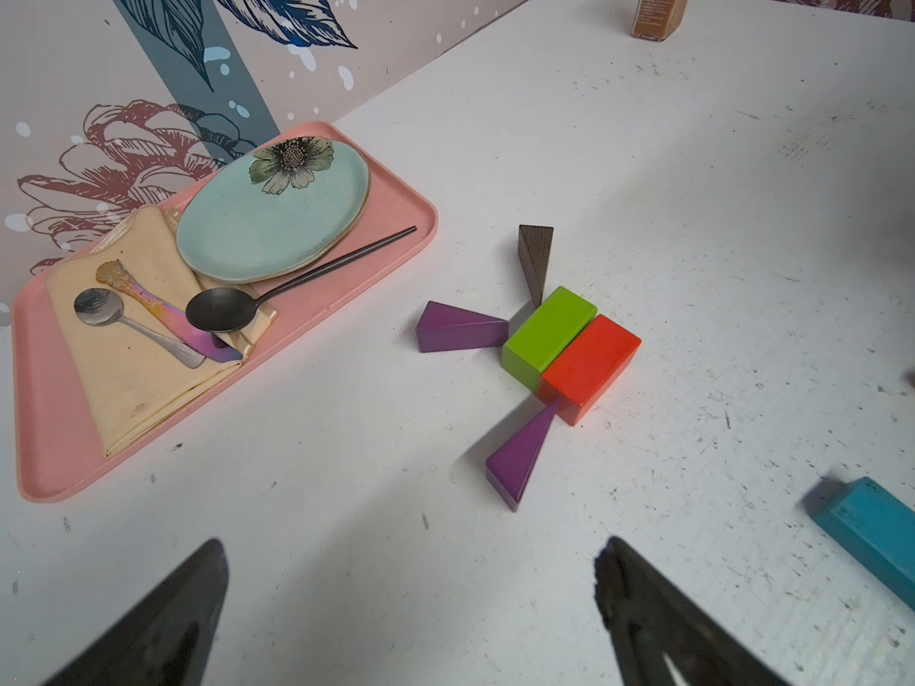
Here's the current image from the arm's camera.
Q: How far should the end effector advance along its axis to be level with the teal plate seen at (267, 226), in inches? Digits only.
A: 13.0
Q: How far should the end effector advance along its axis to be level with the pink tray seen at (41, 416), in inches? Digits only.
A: 7.6
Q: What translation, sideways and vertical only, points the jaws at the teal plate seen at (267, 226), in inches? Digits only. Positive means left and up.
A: 5.6, 0.2
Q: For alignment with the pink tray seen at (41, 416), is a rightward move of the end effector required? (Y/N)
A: N
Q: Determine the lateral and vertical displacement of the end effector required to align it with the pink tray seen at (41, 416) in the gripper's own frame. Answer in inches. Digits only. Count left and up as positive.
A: 12.0, -4.4
